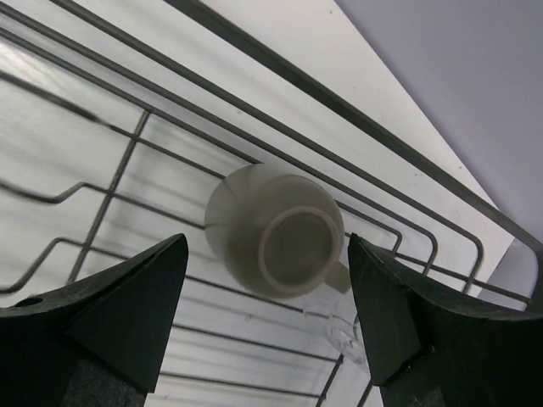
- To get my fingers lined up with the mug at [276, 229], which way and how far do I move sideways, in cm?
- right by 0.4 centimeters
